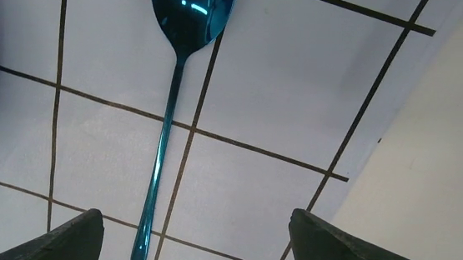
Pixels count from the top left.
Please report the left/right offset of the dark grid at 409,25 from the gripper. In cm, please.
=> 10.0 cm to the right
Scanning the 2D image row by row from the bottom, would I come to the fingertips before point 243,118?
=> yes
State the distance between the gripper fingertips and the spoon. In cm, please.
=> 9.7 cm
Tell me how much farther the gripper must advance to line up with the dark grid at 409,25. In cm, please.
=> 6.8 cm
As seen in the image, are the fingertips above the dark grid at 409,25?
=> no
